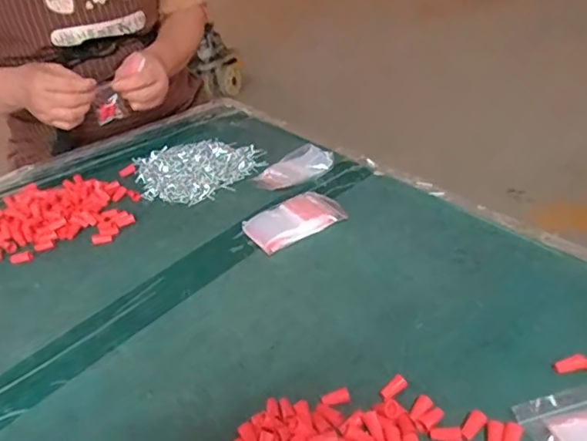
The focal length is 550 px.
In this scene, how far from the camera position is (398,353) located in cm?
47.9

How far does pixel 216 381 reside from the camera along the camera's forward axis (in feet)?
1.535

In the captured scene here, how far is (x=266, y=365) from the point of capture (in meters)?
0.479

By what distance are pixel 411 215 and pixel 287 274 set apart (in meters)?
0.180

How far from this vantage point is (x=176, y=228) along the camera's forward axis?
0.680 m

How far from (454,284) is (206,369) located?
0.849 feet

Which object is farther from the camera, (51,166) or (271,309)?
(51,166)

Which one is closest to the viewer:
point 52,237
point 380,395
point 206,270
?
point 380,395

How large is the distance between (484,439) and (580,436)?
0.208ft

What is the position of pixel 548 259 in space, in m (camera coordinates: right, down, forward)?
(0.266, 0.041, 0.570)

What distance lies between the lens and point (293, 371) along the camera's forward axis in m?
0.470

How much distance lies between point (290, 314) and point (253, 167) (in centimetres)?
31.9

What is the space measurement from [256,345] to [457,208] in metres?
0.316

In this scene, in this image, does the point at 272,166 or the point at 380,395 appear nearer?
the point at 380,395

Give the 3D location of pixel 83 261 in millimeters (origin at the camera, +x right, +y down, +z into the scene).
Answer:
(-246, 48, 640)

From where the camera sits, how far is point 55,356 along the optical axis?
0.513 meters

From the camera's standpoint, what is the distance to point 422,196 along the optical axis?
0.700m

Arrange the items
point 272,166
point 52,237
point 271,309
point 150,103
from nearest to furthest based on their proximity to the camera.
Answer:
point 271,309
point 52,237
point 272,166
point 150,103

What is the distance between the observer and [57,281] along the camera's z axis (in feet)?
2.010

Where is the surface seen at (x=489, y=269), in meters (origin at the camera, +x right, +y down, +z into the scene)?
(0.203, 0.051, 0.566)

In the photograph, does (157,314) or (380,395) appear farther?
(157,314)

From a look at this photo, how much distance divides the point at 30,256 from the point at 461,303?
19.60 inches

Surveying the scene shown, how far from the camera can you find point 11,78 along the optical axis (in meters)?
0.792
